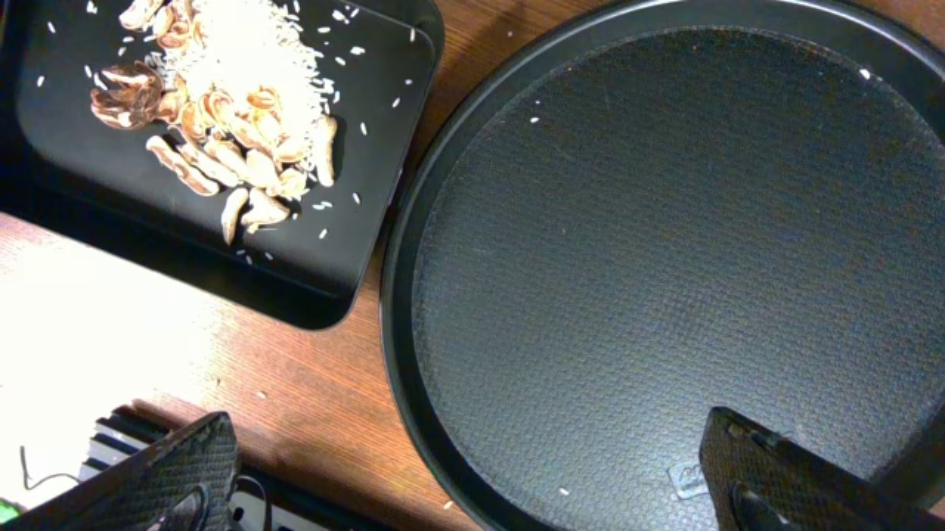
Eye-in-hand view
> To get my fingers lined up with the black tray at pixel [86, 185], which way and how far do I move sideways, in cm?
Left 25 cm.
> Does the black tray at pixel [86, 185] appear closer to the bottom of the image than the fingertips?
No.
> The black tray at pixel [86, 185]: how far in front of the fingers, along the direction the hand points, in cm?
22 cm.
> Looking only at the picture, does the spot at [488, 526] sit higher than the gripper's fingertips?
No.
